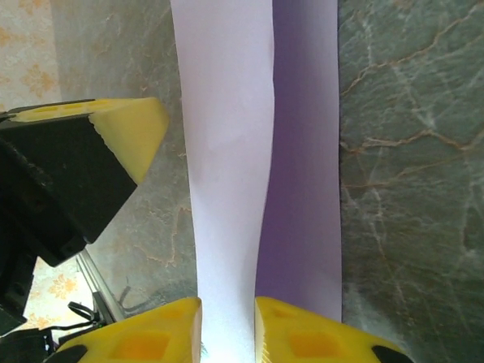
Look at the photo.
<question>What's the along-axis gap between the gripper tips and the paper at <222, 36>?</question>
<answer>8.4 centimetres.</answer>
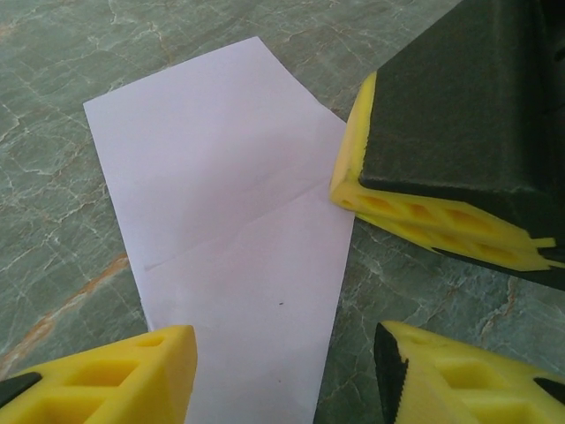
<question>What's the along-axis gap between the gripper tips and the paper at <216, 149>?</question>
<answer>8.2 centimetres.</answer>
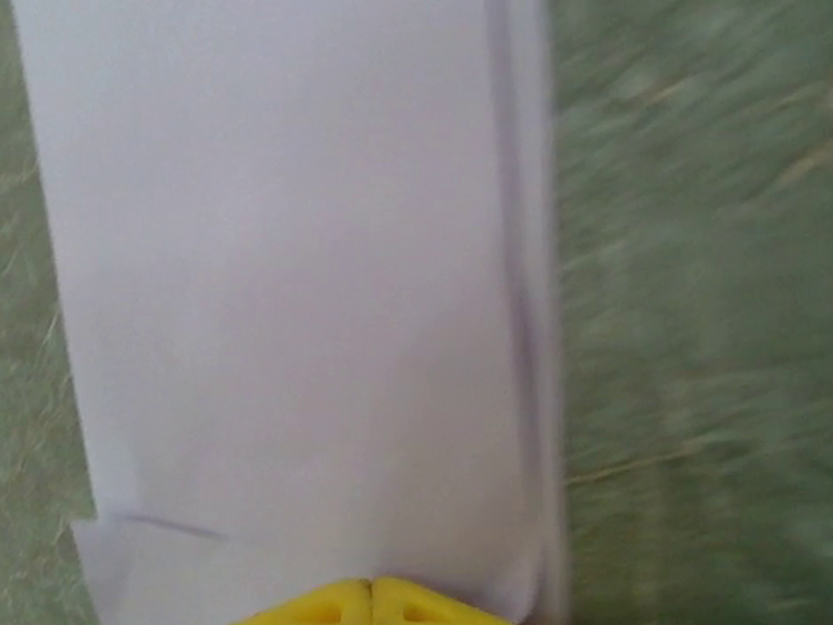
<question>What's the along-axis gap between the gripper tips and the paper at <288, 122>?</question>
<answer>3.3 centimetres.</answer>
